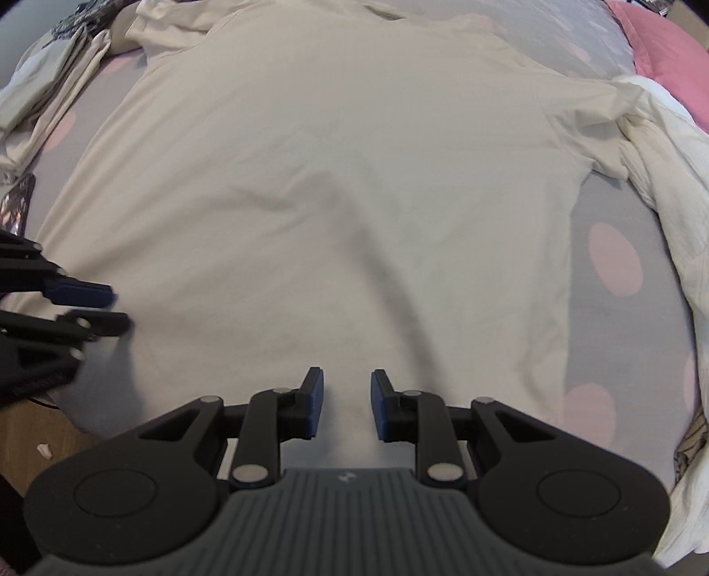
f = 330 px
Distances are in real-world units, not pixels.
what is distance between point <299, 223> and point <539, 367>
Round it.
Around 7 inches.
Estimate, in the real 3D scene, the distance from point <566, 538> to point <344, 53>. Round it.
About 14 inches apart.
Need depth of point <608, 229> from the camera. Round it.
Around 9 inches.
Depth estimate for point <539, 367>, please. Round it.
Estimated at 7 inches.
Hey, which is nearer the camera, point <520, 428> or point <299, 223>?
It looks like point <520, 428> is nearer.
